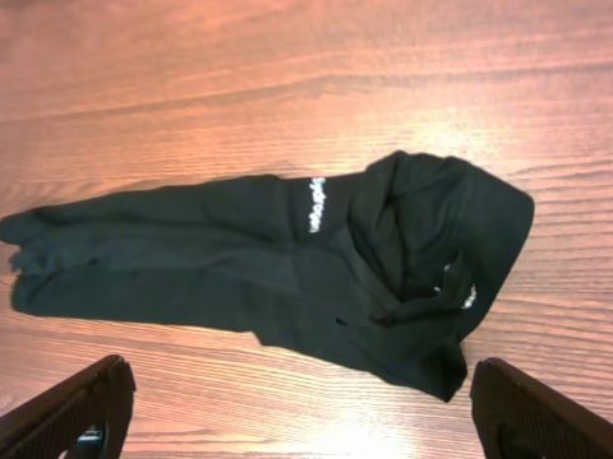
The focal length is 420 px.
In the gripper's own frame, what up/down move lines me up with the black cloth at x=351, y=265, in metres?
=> For the arm to point straight at the black cloth at x=351, y=265, its up/down shift in the gripper frame is 0.099 metres down.
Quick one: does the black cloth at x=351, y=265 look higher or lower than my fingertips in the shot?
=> In the shot, the black cloth at x=351, y=265 appears higher than the fingertips.
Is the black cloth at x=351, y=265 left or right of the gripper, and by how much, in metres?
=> Measured sideways from the fingers, the position of the black cloth at x=351, y=265 is 0.040 metres to the right.
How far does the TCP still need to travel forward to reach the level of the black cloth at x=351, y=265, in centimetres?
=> Measured along the approach axis, the fingertips are short of the black cloth at x=351, y=265 by 22.6 centimetres.
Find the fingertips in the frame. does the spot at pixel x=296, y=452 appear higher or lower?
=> In the frame, the spot at pixel x=296, y=452 appears lower than the fingertips.
